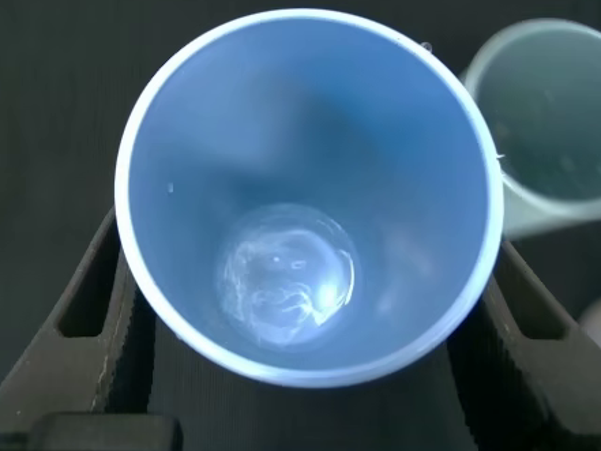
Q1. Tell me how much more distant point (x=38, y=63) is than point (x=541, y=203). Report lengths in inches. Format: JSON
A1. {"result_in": 3.6}

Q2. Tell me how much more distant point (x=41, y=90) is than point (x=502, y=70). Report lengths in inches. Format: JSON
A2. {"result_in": 2.5}

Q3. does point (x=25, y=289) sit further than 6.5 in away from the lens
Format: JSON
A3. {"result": true}

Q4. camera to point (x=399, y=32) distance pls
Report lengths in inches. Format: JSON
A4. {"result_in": 10.9}

